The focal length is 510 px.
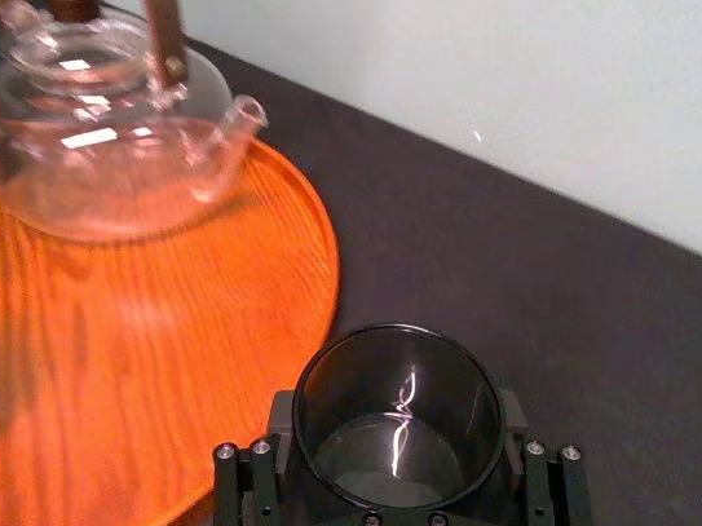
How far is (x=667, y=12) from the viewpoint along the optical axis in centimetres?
27.9

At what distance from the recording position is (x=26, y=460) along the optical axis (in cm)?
20.6

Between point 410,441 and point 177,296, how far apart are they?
14.9 cm

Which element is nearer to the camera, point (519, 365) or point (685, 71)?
point (519, 365)

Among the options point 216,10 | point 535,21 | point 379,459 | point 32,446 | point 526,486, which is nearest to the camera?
point 526,486

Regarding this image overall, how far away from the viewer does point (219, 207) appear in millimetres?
329

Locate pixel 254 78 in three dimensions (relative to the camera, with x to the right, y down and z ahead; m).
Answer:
(-0.093, -0.178, 0.490)

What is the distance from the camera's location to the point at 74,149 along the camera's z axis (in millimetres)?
262

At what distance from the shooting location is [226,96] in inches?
12.11

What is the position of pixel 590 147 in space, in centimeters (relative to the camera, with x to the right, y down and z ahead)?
(16.8, -8.1, 34.7)

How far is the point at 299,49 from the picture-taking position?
469 millimetres

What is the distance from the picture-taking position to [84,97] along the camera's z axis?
25.9 cm

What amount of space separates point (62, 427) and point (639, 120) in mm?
361

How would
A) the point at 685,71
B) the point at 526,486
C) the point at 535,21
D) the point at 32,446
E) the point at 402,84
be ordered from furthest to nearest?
the point at 402,84 > the point at 535,21 > the point at 685,71 > the point at 32,446 > the point at 526,486

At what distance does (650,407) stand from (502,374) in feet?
0.234

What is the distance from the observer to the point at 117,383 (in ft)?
0.765

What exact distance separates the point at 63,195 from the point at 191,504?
0.590ft

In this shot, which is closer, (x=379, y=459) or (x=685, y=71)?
(x=379, y=459)

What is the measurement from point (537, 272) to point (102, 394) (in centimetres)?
23.9

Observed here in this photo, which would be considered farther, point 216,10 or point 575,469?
point 216,10

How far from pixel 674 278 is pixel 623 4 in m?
0.169

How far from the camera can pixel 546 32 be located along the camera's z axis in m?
0.326

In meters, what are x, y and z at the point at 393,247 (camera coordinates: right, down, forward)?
(0.026, -0.010, 0.313)
